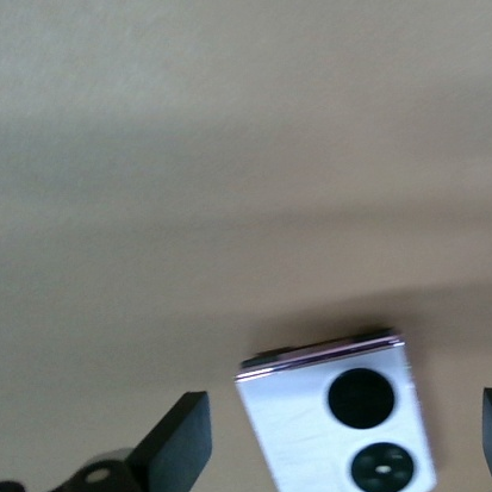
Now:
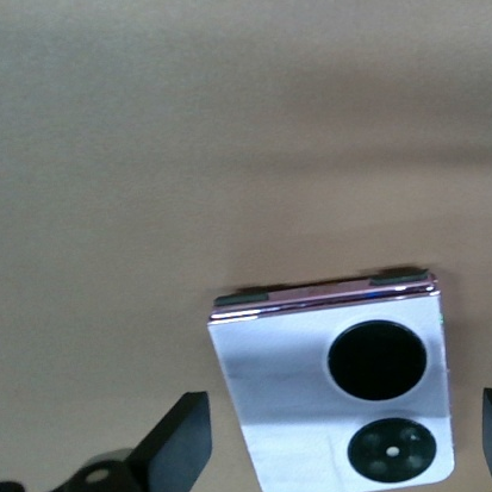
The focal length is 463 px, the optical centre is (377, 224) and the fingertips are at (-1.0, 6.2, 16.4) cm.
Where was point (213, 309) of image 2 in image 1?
[240, 369]
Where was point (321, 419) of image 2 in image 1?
[325, 448]
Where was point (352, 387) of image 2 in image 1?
[345, 421]
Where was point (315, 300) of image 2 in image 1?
[313, 357]
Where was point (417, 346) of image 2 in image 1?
[391, 385]
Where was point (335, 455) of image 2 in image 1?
[339, 476]
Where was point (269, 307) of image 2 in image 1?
[281, 365]
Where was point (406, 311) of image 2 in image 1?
[380, 360]
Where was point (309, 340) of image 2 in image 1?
[310, 387]
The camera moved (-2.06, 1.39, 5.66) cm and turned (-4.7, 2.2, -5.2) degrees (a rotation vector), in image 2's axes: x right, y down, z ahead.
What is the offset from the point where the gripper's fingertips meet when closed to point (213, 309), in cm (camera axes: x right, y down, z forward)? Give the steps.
Match in image 1: (240, 369)
Lens distortion: small
Without the rotation = (240, 369) rotated by (4.7, -2.2, 5.2) degrees = (213, 316)
Shift in y = 316 − 309 = 7 px, too small to triangulate
Depth ≈ 14.8 cm
Right of the camera = (x − centre x) × depth ÷ focal length = (213 − 377) × 14.8 ÷ 463 = -5.2 cm
Down from the camera = (y − centre y) × depth ÷ focal length = (309 − 224) × 14.8 ÷ 463 = 2.7 cm
From the fingertips = (right, down, depth) − fingertips = (-5.2, 2.7, 14.8) − (-1.0, 6.2, 16.4) = (-4.2, -3.5, -1.6) cm
Between the fingers? no
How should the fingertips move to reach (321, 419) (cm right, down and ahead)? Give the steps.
Match in image 1: (325, 448)
Lens distortion: small
Without the rotation = (325, 448) rotated by (4.7, -2.2, 5.2) degrees = (291, 398)
Shift in x = 291 − 321 = -30 px
Pixels from centre = 291 − 377 = -86 px
Depth = (focal length × move right − pixels from centre × move ahead) ÷ shift = (463 × (-2.06) − (-86) × 5.66) ÷ (-30) = (-953.78 − (-486.76)) ÷ (-30) = -467.02 ÷ (-30) = 15.6 cm
Right of the camera = (x − centre x) × depth ÷ focal length = (321 − 377) × 15.6 ÷ 463 = -1.9 cm
Down from the camera = (y − centre y) × depth ÷ focal length = (419 − 224) × 15.6 ÷ 463 = 6.6 cm
From the fingertips = (right, down, depth) − fingertips = (-1.9, 6.6, 15.6) − (-1.0, 6.2, 16.4) = (-0.9, 0.4, -0.8) cm
Between the fingers? yes
